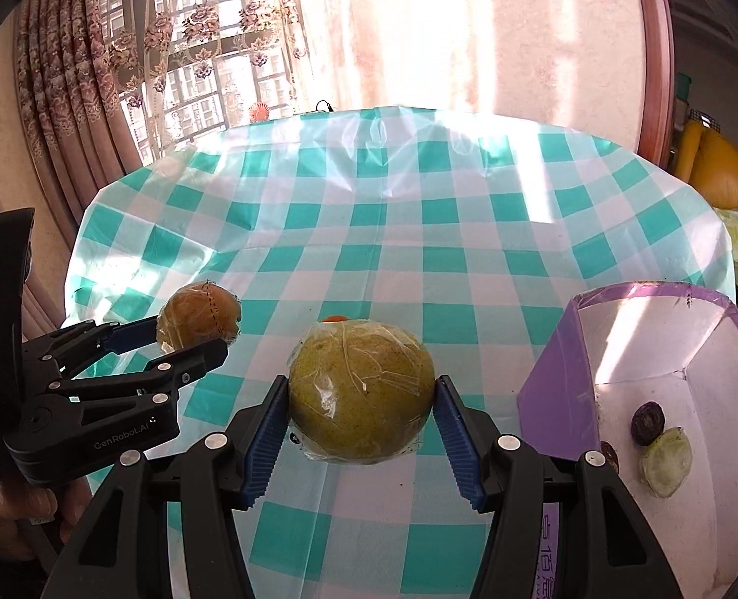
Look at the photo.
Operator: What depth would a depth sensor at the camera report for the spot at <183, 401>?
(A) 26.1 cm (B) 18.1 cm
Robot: A
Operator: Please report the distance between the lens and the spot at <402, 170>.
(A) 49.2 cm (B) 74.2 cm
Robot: A
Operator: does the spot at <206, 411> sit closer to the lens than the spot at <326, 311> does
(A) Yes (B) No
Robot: A
